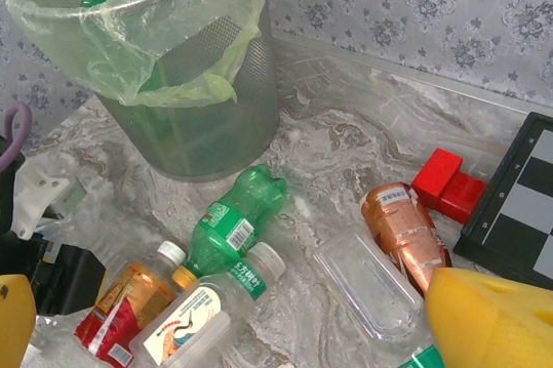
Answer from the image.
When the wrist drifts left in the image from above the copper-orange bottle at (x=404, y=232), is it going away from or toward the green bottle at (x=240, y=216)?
toward
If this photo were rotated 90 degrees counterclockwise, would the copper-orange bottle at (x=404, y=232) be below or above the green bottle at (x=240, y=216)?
above
